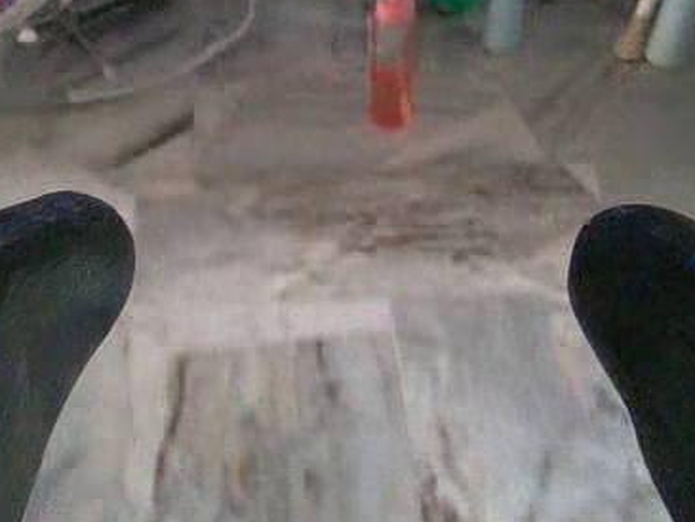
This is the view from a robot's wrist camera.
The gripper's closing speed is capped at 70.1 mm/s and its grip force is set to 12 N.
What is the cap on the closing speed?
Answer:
The closing speed is capped at 70.1 mm/s.
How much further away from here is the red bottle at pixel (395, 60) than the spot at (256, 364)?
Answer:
29.8 cm
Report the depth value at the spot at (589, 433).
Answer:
97.8 cm
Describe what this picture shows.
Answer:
Two dark gripper fingers frame a grey, streaked tiled floor, with a red bottle-like object standing ahead and some blurry items along the top edge.
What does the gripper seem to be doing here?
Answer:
It seems to be approaching an object on the floor with its jaws open, perhaps to pick it up.
